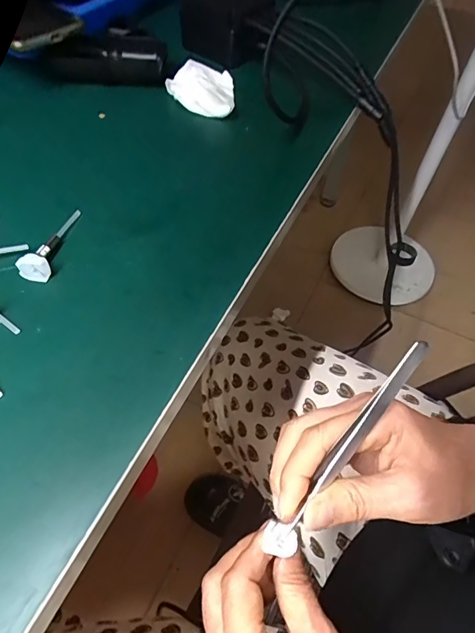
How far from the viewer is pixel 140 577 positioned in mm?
799

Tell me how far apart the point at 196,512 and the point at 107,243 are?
0.705 metres

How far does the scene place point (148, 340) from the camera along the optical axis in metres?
0.253

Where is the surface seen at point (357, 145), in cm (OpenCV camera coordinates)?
(27.3, -38.8, 98.6)

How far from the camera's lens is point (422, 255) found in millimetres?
1160

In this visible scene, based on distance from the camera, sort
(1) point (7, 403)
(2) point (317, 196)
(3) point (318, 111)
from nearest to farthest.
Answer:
(1) point (7, 403)
(3) point (318, 111)
(2) point (317, 196)

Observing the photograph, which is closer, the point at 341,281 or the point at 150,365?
the point at 150,365

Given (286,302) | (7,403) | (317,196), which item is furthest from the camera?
(317,196)

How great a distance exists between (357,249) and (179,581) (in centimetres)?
85.4

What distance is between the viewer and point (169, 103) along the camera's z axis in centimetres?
39.9

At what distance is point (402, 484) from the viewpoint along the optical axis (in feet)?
0.735

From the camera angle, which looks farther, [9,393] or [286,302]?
[286,302]

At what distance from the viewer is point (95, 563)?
788mm

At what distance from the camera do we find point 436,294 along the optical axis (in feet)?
3.785

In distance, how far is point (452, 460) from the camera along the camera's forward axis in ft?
0.751

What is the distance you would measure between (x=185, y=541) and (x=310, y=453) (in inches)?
28.34

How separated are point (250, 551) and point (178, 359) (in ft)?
0.379

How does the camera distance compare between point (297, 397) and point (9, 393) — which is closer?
point (9, 393)

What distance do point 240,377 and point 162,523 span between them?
0.467 meters

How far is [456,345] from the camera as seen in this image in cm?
108.6

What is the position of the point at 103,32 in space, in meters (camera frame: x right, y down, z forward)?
(-0.132, -0.280, 0.427)

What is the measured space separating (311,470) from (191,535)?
28.19 inches

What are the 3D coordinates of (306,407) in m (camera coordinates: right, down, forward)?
(0.077, 0.102, 0.484)
